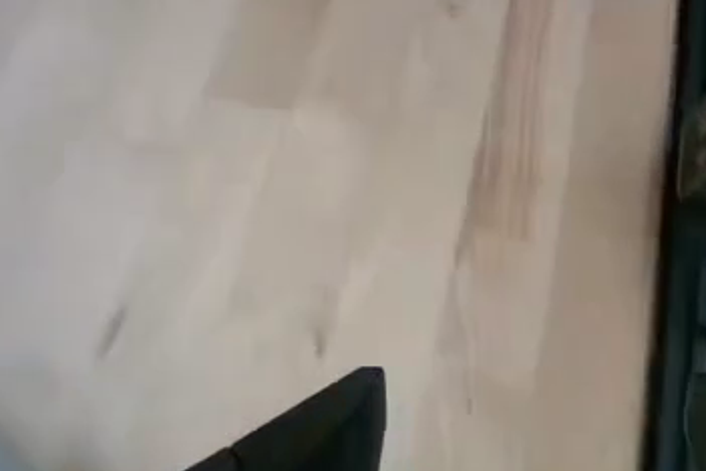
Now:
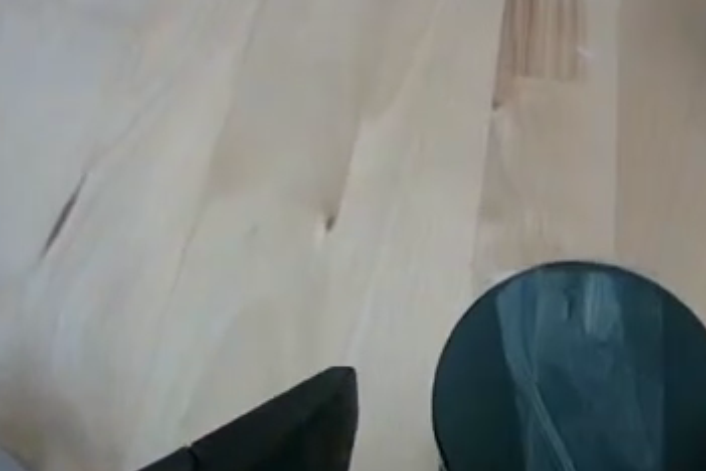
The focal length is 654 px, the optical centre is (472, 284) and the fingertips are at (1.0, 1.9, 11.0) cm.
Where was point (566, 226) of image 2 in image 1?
[501, 363]
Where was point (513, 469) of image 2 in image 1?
out of view
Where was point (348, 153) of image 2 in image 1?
[338, 290]
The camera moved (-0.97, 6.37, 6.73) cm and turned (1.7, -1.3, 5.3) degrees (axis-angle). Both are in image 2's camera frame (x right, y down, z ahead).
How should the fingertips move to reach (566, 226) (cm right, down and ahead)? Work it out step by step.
Same point in image 1: (501, 363)
Lens distortion: small
Corrected for the turn = (501, 363) rotated by (-1.7, 1.3, -5.3) degrees = (524, 379)
Disparity in y = 379 − 226 = 153 px
Pixels from centre = 379 − 284 = 95 px
Depth = (focal length × move down − pixels from centre × move ahead) ÷ disparity = (654 × 6.37 − 95 × 6.73) ÷ 153 = (4165.98 − 639.35) ÷ 153 = 3526.63 ÷ 153 = 23.0 cm
Right of the camera = (x − centre x) × depth ÷ focal length = (566 − 472) × 23.0 ÷ 654 = 3.3 cm
Down from the camera = (y − centre y) × depth ÷ focal length = (226 − 284) × 23.0 ÷ 654 = -2.0 cm
From the fingertips = (right, down, depth) − fingertips = (3.3, -2.0, 23.0) − (1.0, 1.9, 11.0) = (2.3, -3.9, 12.0) cm
Between the fingers? no
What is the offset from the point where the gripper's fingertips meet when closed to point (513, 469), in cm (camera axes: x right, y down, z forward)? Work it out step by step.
Same point in image 1: out of view, so can't triangulate
Depth by eye ≈ 9.8 cm
Right of the camera = (x − centre x) × depth ÷ focal length = (513 − 472) × 9.8 ÷ 654 = 0.6 cm
Down from the camera = (y − centre y) × depth ÷ focal length = (469 − 284) × 9.8 ÷ 654 = 2.8 cm
From the fingertips = (right, down, depth) − fingertips = (0.6, 2.8, 9.8) − (1.0, 1.9, 11.0) = (-0.4, 0.9, -1.2) cm
Between the fingers? yes
